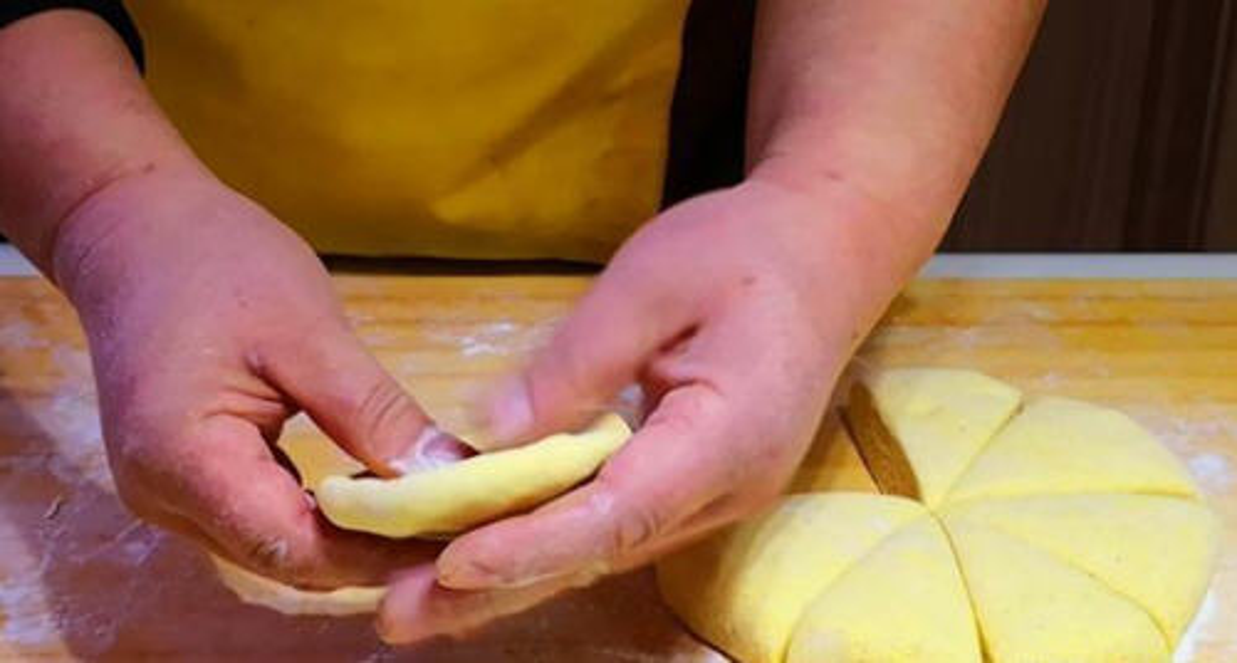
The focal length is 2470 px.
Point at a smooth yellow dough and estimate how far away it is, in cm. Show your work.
Pixel: (424, 503)
Edges: (221, 577), (627, 429)
Span in the image = sqrt((627 - 221)^2 + (577 - 429)^2) = 432 px
True span ≈ 13.0 cm
Distance = focal length * true span / span in the image = 2470 * 13.0 / 432 = 74.3 cm
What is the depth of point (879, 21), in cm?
94.0
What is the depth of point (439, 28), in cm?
103.4
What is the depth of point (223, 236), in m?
0.822
